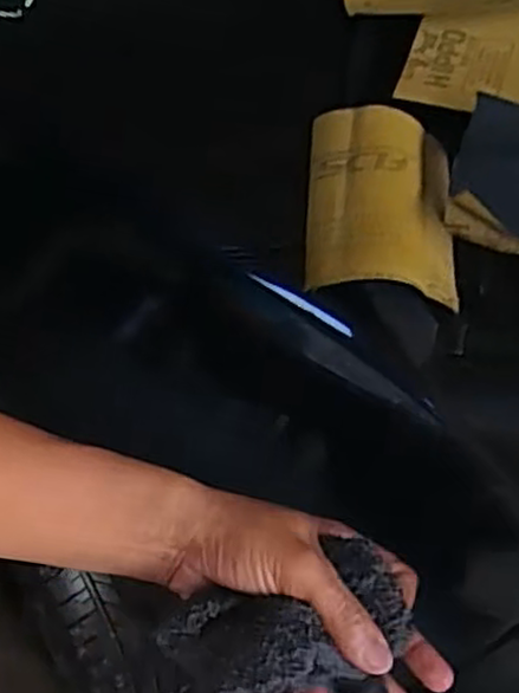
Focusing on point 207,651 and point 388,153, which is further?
point 388,153

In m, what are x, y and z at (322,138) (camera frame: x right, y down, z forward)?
(0.039, -0.138, 0.592)

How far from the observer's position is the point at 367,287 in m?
0.551

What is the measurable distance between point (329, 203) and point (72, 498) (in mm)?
266

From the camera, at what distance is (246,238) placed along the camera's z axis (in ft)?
3.871

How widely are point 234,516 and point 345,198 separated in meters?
0.240

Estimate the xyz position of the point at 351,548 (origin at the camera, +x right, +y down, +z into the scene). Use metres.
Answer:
(0.048, 0.107, 0.419)

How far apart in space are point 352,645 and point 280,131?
765mm

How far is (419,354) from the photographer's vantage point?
52.8cm

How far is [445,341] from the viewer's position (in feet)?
1.750

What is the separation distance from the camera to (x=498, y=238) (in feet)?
1.819

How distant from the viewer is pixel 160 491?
42.5cm

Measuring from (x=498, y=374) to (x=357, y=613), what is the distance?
0.181 metres

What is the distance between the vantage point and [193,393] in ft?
4.330

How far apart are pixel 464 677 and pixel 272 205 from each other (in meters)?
0.704

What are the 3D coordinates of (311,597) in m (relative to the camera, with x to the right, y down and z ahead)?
(0.026, 0.128, 0.398)

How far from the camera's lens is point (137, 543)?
42.3 cm

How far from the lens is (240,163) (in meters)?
1.097

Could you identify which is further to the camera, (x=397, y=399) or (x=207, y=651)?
(x=397, y=399)

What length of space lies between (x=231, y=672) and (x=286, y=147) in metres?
0.784
